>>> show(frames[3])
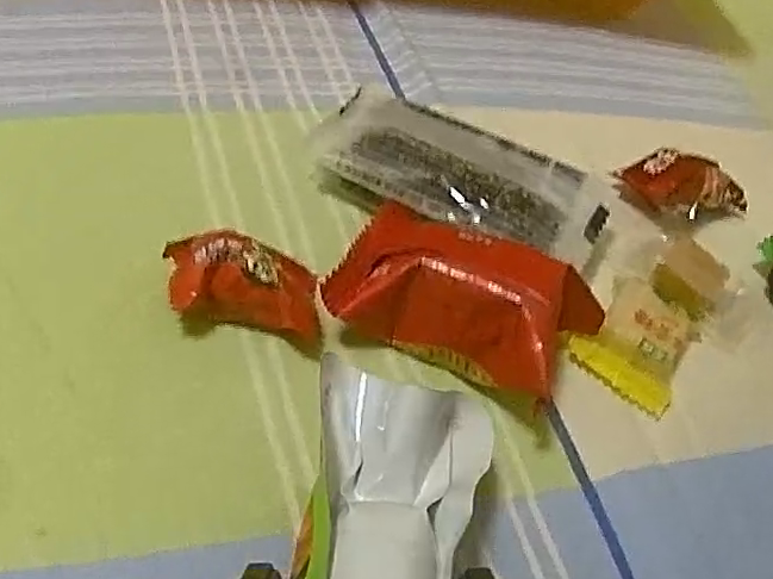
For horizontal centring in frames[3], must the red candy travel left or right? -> Right.
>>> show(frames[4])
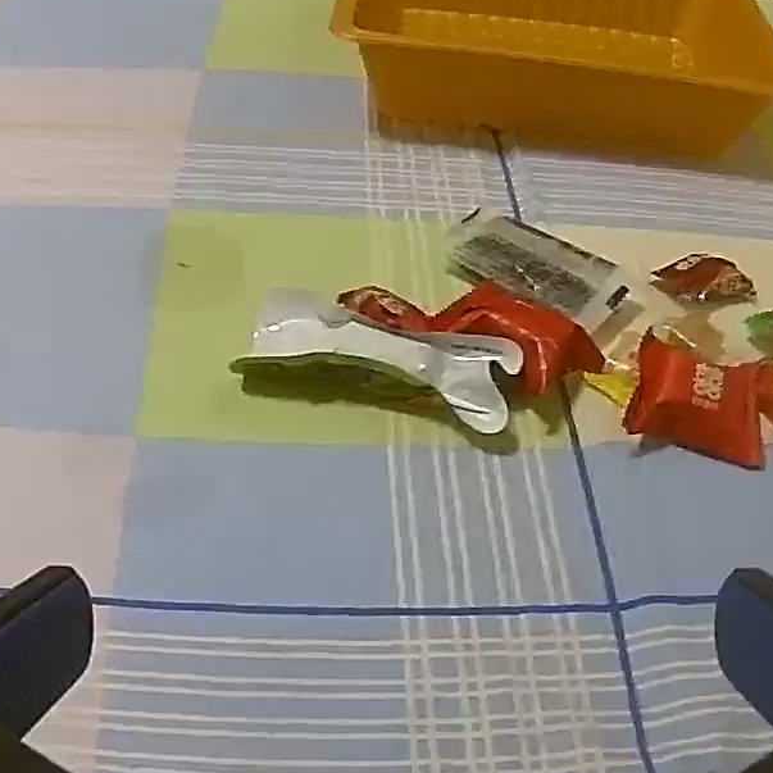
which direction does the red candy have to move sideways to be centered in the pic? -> Left.
